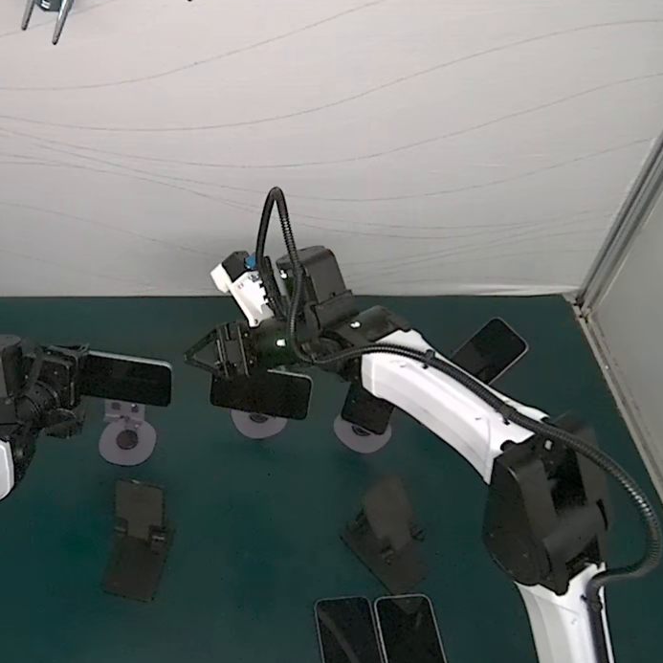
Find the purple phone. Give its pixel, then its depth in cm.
(341, 630), 120.8 cm
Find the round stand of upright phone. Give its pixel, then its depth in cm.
(360, 438), 104.9 cm
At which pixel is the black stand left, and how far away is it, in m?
(135, 554), 0.924 m
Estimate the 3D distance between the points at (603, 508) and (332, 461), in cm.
51.8
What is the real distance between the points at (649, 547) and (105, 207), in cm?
87.6
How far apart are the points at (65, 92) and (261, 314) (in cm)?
43.3
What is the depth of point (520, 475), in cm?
54.6
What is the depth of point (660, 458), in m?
1.09
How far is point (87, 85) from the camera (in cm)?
96.0
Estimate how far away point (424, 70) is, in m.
0.96
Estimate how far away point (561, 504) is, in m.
0.59
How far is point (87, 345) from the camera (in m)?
0.92
